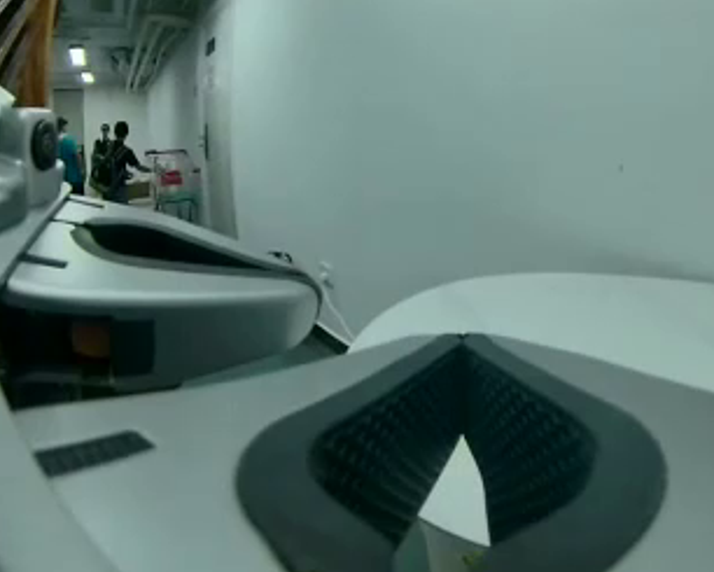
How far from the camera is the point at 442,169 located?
94.6cm

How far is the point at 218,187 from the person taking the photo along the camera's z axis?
122.91 inches

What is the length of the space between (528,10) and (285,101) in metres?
1.366

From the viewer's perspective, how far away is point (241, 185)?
2521 millimetres

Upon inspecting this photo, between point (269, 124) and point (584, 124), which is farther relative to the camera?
point (269, 124)

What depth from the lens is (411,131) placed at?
0.999 metres

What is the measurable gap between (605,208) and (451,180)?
443 millimetres

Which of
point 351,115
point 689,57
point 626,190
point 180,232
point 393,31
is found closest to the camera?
point 180,232

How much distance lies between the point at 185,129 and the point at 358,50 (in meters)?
3.744

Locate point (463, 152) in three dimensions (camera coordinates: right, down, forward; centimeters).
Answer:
(27.5, -34.9, 86.5)

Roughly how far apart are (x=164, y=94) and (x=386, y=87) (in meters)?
5.429

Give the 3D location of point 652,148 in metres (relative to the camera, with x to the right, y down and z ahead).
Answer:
(0.555, -0.232, 0.477)

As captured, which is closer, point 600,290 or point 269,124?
point 600,290

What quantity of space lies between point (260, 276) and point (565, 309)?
0.545 meters

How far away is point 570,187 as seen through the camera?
25.68 inches

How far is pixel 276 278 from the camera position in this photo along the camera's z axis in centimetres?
13.6

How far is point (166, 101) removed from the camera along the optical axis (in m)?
4.957

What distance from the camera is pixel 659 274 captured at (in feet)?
1.822

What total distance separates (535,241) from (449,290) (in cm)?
30.0

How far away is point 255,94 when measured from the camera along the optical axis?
197.9 centimetres

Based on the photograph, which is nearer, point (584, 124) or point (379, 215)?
point (584, 124)

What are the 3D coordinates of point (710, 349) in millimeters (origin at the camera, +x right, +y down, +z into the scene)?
(458, 130, 344)

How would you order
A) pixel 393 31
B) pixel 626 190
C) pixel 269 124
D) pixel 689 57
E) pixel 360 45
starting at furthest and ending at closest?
pixel 269 124, pixel 360 45, pixel 393 31, pixel 626 190, pixel 689 57
